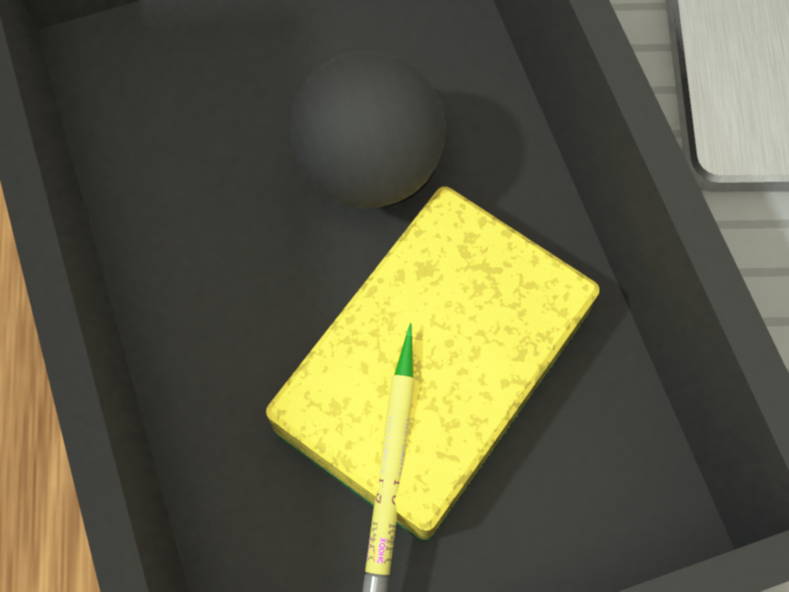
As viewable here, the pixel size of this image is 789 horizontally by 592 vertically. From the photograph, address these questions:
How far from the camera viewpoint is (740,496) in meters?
0.350

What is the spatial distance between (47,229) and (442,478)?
0.143 m

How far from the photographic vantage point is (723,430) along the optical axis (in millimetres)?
347

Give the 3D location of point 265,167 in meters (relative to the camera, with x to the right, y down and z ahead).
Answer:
(-0.049, -0.048, 0.421)

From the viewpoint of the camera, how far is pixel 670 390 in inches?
15.15

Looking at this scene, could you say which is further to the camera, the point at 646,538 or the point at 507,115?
the point at 507,115

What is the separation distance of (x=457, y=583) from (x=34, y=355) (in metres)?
0.170

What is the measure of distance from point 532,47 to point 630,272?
0.308 feet

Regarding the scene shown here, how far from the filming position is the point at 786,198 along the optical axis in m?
0.419

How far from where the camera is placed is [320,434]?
355mm

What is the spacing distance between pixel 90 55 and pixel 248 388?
5.95 inches

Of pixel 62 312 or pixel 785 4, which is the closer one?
pixel 62 312

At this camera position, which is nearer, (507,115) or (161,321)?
(161,321)

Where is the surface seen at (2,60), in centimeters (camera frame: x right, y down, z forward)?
(-12.4, -7.5, 35.4)

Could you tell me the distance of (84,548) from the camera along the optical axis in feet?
1.235

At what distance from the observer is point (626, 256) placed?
0.385m

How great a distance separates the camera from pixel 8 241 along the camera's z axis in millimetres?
415

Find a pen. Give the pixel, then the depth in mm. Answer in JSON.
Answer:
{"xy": [390, 470], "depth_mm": 349}
